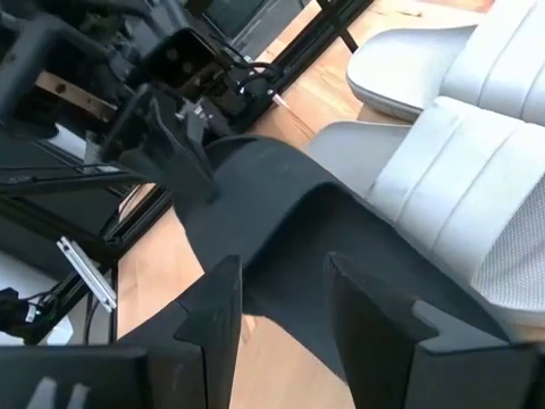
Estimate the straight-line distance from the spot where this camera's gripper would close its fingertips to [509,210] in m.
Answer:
0.140

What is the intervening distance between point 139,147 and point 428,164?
0.573 feet

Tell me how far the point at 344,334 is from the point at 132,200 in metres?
0.726

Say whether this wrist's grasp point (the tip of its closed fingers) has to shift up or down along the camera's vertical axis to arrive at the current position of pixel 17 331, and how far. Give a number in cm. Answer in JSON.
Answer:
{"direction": "down", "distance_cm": 23.6}

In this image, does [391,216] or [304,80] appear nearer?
[391,216]

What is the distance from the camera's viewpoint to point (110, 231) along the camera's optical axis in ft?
2.302

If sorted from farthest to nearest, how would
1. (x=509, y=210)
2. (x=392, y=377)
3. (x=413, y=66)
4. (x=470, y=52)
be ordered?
(x=413, y=66), (x=470, y=52), (x=509, y=210), (x=392, y=377)

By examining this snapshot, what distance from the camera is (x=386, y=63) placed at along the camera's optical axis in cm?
32.9

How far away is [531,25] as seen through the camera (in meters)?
0.224

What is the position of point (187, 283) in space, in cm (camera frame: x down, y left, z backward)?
(10.8, 11.6, -49.7)

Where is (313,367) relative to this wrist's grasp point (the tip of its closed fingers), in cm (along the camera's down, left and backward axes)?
(12.2, -3.1, -20.9)

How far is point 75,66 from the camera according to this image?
18.7 cm

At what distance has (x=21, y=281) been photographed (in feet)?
9.180

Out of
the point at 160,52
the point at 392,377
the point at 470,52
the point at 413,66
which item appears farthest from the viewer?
the point at 413,66

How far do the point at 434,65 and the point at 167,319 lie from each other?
0.307 m

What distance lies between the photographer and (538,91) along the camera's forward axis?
0.208 metres

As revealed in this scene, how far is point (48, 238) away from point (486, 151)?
0.647m

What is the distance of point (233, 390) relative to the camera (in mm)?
356

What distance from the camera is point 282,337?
0.353 m

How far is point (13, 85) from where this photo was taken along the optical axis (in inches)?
6.80

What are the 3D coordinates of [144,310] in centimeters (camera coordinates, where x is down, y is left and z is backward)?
(15.7, 18.9, -53.1)

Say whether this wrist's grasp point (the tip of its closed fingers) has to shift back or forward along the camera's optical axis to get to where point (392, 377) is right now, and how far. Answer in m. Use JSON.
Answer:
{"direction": "back", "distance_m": 0.043}

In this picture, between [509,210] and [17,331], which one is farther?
[17,331]

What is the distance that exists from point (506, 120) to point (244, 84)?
0.454 m

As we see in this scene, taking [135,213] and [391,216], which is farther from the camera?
[135,213]

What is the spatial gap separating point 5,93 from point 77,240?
51.8 cm

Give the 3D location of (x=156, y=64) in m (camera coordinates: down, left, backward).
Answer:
(-0.083, 0.069, -0.213)
